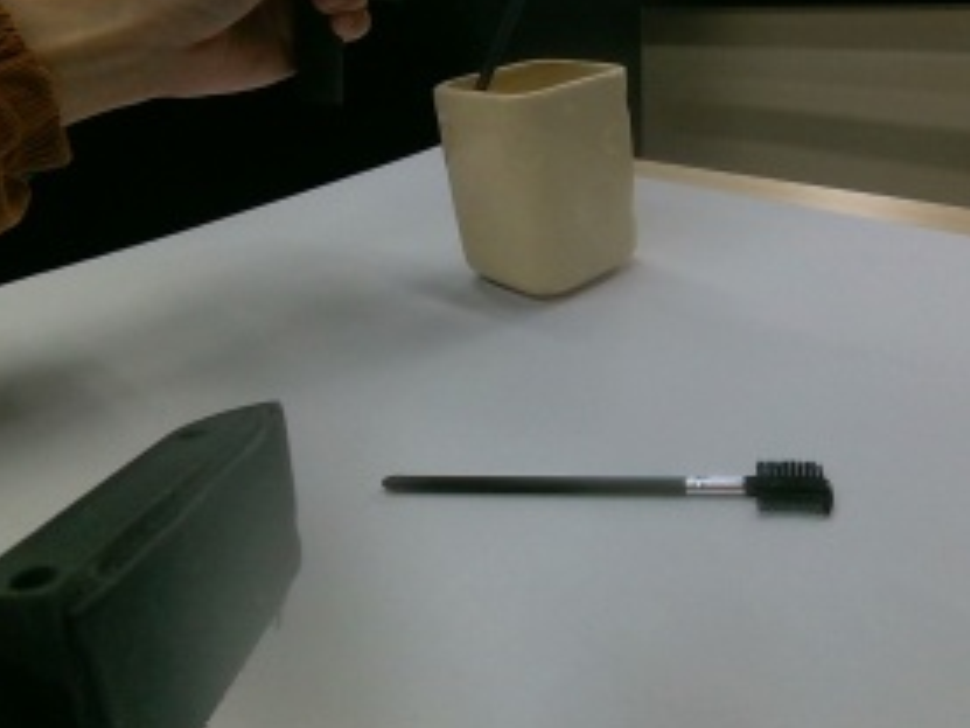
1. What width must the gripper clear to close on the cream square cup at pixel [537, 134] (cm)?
about 9.7cm
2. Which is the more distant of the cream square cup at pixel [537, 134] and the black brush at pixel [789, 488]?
the cream square cup
